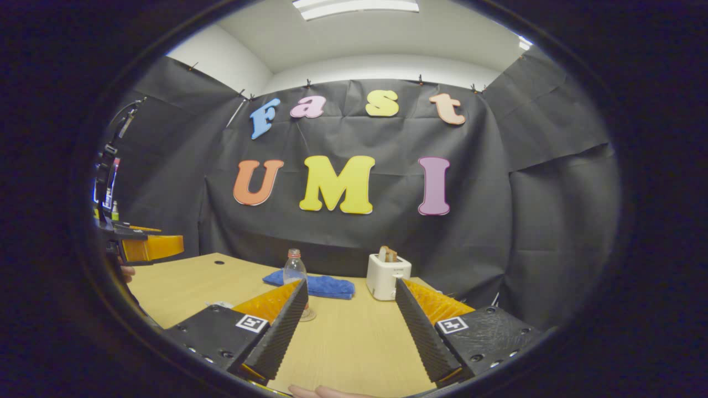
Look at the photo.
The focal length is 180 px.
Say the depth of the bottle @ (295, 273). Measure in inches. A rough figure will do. 15
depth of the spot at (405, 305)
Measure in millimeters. 108
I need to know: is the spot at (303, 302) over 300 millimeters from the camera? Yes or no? No.
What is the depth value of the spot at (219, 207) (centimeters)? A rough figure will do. 95
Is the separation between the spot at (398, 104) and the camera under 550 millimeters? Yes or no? No.
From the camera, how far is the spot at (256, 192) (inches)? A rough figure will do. 37
